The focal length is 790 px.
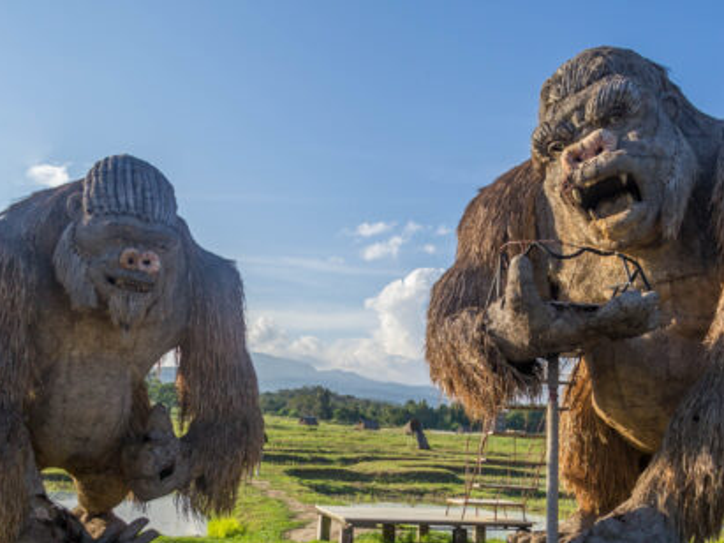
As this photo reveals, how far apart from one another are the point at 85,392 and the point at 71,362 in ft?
0.71

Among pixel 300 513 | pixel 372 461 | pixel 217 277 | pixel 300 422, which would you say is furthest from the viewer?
pixel 300 422

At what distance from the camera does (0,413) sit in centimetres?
475

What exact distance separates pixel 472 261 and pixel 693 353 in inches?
71.0

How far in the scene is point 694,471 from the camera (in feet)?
15.6

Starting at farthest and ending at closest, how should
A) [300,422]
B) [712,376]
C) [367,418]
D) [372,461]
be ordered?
[367,418] → [300,422] → [372,461] → [712,376]

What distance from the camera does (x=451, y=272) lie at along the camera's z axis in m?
6.36

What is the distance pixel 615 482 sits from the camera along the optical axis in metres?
6.32

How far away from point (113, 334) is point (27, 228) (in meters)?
0.90

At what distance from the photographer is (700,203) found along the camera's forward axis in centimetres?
563

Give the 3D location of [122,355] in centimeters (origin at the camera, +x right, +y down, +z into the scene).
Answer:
(-161, 56, 531)

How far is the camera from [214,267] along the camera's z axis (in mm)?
5875

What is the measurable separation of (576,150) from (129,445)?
12.2ft

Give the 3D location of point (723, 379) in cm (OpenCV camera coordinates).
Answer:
(227, 68, 486)

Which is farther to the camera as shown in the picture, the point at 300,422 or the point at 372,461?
the point at 300,422

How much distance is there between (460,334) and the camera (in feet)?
18.5

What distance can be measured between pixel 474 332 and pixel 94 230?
104 inches

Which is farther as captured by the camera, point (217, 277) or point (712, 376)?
point (217, 277)

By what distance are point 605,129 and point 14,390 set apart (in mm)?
4209

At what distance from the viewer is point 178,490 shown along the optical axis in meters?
5.45

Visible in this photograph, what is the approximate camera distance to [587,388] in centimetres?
629

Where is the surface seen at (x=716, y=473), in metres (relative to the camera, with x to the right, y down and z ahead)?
(2.15, 1.23, 4.70)
